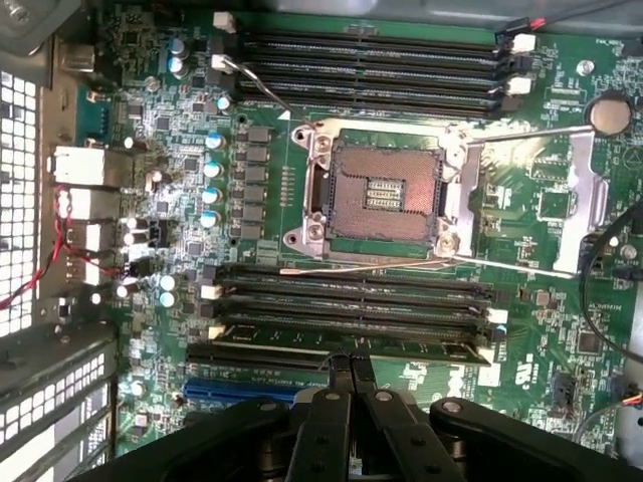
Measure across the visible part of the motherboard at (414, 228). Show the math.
Actual size: about 22.9 cm
Edge pixels: (117, 228), (598, 228)
Size in pixels = 598 - 117 = 481 px
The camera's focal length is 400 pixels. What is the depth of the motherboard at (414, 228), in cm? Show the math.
Depth = focal length * actual size / size in pixels = 400 * 22.9 / 481 = 19.0 cm
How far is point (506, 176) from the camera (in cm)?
20.9
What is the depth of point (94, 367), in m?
0.202
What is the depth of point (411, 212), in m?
0.211
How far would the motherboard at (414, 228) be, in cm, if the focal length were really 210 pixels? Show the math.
Depth = focal length * actual size / size in pixels = 210 * 22.9 / 481 = 10.0 cm
